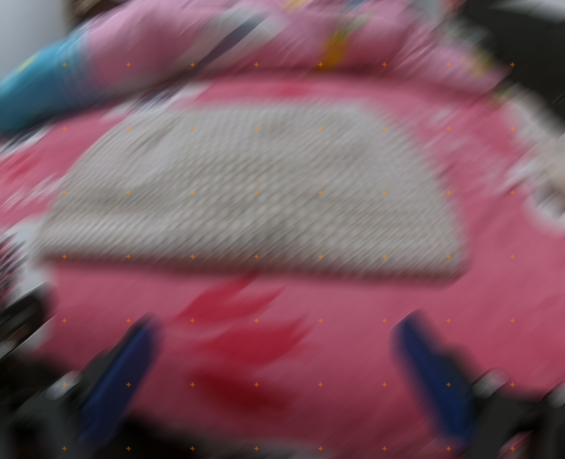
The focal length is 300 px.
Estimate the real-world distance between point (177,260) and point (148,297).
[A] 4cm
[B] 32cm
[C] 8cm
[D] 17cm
[A]
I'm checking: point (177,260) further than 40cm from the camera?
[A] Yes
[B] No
[B]
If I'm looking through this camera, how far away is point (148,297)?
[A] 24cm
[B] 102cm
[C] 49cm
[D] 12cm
[A]
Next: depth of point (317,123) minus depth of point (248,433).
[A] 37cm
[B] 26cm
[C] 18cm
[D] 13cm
[C]
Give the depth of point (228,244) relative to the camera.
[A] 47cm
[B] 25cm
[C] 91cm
[B]
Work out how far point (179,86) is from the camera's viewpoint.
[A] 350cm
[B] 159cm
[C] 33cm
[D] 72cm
[D]
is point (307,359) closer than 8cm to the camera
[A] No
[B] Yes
[A]
